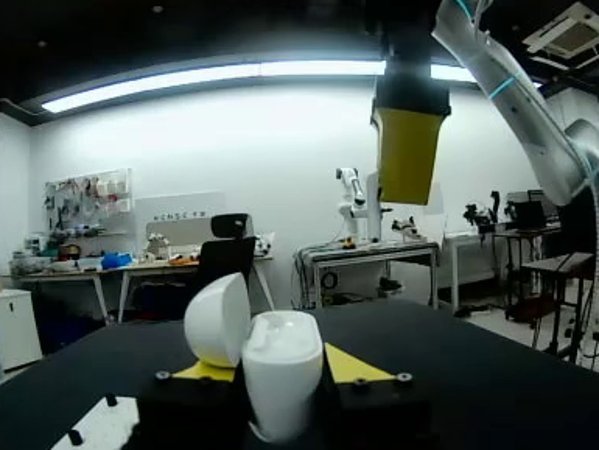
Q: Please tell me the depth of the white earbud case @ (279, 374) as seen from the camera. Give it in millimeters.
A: 77
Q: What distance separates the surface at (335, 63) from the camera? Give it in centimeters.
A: 282.5
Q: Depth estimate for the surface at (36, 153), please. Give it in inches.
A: 118.0
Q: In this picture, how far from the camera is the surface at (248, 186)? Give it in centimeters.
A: 311.4
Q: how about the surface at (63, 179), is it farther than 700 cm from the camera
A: no
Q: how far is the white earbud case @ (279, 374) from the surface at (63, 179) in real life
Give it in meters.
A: 3.979
